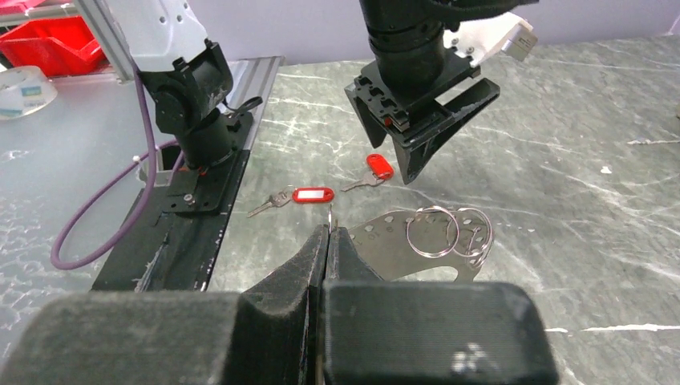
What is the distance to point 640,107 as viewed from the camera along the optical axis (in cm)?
46.8

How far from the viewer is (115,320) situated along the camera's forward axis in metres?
0.032

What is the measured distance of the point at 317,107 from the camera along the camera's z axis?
545 mm

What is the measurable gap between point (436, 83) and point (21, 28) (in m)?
0.876

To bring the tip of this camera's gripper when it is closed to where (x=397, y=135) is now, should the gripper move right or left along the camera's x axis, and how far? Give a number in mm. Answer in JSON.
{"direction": "right", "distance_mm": 49}

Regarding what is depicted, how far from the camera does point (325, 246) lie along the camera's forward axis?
0.117 metres

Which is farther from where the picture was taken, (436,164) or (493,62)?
(493,62)

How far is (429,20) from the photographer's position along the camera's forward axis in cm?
24.7

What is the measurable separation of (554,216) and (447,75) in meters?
0.194

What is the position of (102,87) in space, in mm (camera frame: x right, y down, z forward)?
(-467, -197, 658)

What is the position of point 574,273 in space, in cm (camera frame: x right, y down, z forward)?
(20.7, 7.5, 31.2)

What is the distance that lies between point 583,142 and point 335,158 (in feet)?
1.024

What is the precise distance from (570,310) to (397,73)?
244 millimetres

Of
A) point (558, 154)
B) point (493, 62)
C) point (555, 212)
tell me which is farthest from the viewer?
point (493, 62)

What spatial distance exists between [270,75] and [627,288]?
0.583m

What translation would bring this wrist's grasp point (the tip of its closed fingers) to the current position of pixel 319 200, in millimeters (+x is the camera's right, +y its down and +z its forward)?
(-25, -8, 251)

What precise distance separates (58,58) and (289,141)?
56.4cm

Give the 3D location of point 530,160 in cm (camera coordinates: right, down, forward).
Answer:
(22.2, -3.7, 41.8)

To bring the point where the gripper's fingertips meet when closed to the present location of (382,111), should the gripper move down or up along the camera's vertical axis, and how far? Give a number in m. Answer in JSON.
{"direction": "up", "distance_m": 0.086}

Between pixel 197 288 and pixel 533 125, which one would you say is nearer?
pixel 197 288

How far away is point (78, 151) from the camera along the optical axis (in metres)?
0.518

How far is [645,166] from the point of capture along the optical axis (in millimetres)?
393

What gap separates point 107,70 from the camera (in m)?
0.711

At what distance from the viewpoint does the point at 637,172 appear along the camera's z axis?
0.389 metres

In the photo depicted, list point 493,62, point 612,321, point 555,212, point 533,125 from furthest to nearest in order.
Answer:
point 493,62, point 533,125, point 555,212, point 612,321

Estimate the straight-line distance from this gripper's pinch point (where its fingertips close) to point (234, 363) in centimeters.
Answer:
11.6

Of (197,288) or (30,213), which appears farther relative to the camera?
(30,213)
